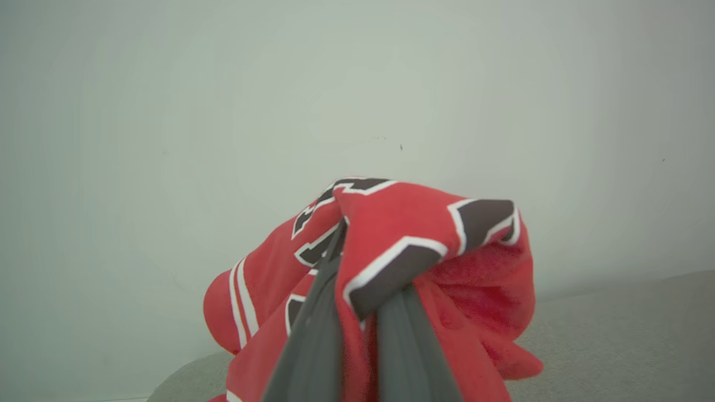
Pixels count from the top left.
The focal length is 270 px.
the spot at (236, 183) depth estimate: 42.6 cm.
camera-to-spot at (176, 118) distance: 38.7 cm.
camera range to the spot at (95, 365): 50.1 cm.
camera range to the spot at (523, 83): 43.6 cm.
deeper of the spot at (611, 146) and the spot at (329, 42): The spot at (611, 146).
